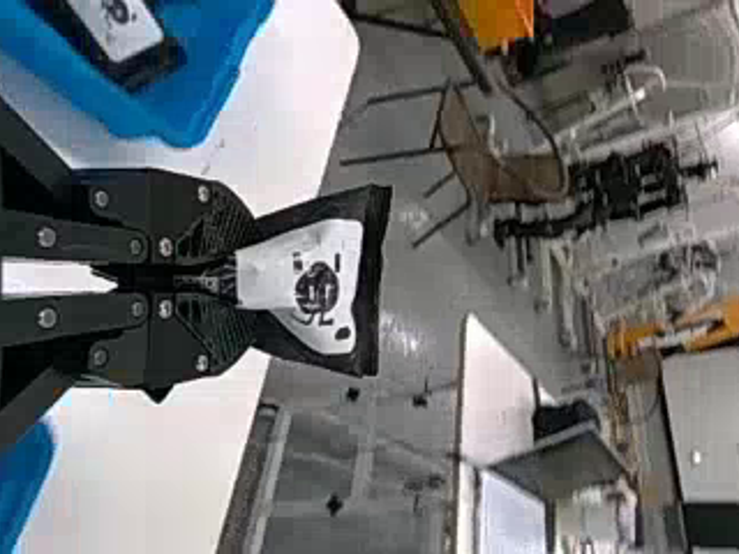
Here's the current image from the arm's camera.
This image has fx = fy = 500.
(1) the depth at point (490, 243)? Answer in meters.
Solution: 3.29 m
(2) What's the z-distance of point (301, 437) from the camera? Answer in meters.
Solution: 1.63 m
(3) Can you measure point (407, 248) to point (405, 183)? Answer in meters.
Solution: 0.36 m
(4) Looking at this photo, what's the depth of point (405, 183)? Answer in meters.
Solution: 2.52 m
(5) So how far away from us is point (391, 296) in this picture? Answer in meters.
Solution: 2.20 m
